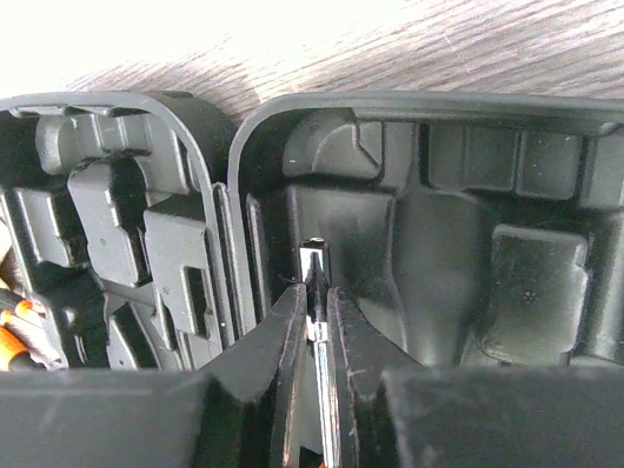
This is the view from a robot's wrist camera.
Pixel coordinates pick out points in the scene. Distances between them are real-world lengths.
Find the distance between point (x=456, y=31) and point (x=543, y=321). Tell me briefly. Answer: ~7.9 centimetres
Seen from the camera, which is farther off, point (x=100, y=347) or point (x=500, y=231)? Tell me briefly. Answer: Point (x=100, y=347) is further.
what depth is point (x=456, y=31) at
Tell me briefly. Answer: Estimated at 12.2 centimetres.
